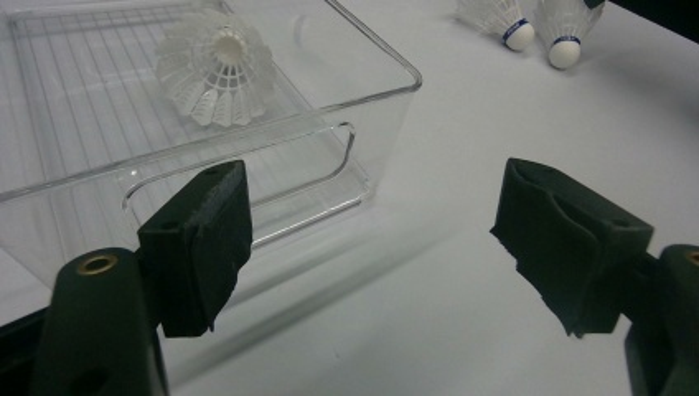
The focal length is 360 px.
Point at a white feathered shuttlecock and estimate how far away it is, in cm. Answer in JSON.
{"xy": [215, 70], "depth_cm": 23.2}
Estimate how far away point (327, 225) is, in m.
0.19
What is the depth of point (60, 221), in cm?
10.0
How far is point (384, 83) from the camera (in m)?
0.17
